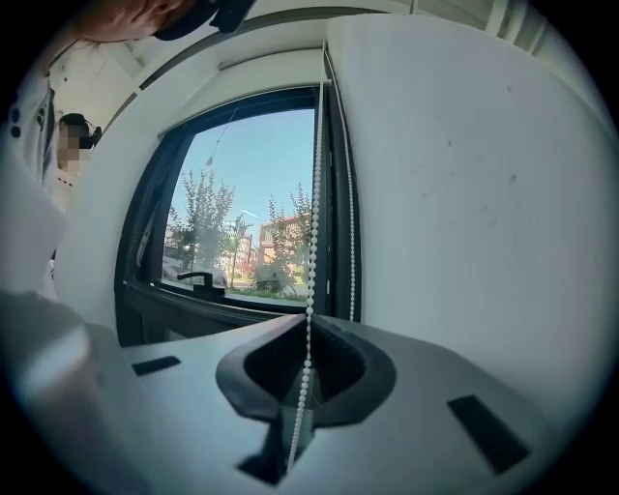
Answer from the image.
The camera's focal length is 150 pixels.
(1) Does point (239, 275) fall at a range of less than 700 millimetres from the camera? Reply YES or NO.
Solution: YES
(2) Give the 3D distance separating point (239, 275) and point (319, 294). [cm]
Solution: 25.8
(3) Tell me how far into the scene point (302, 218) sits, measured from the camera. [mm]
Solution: 383
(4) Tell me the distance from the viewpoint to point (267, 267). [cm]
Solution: 37.5
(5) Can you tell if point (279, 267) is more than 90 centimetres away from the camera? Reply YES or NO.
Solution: NO
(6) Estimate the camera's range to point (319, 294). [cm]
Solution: 23.8
